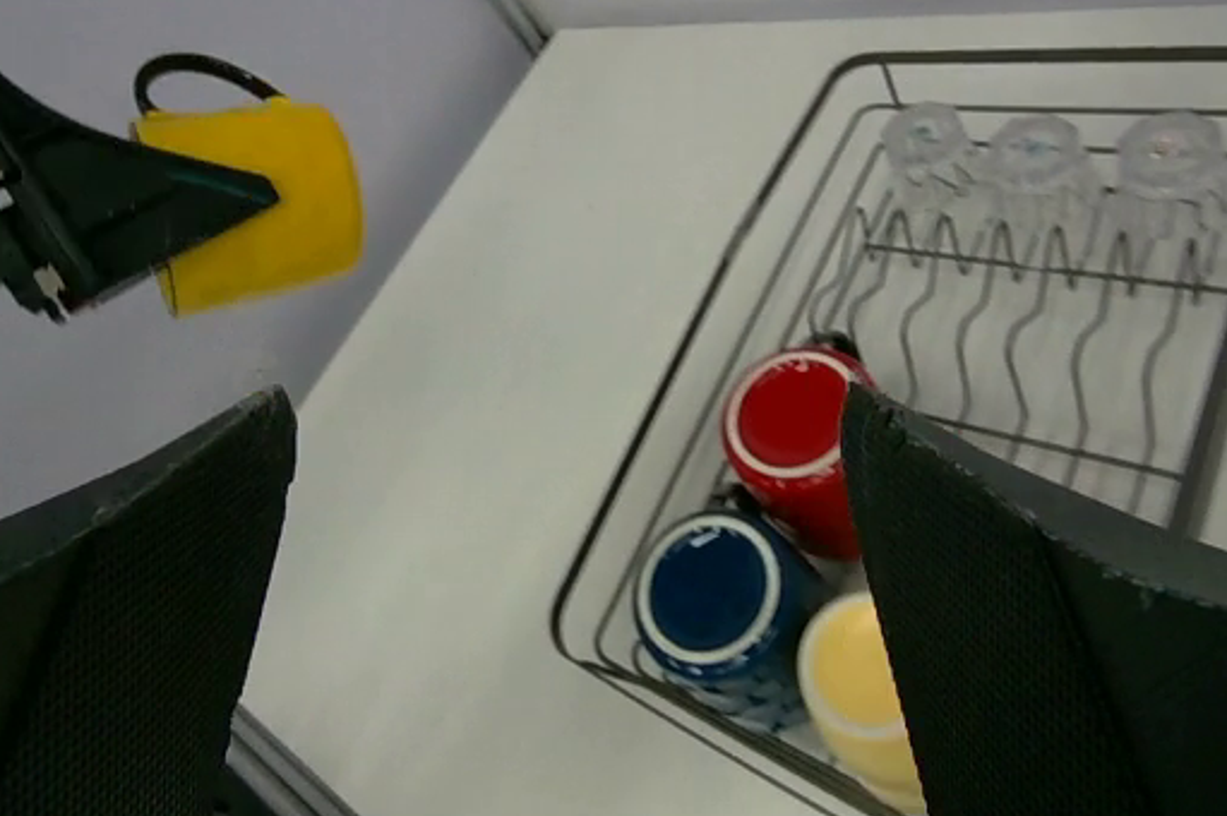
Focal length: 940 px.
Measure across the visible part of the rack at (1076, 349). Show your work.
Actual span ≈ 33.3 cm
Edges: (716, 269), (1206, 508)
Apparent span = √((1206 - 716)² + (508 - 269)²) = 545 px
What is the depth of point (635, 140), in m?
0.840
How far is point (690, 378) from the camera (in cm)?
65.1
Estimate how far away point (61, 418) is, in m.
0.770
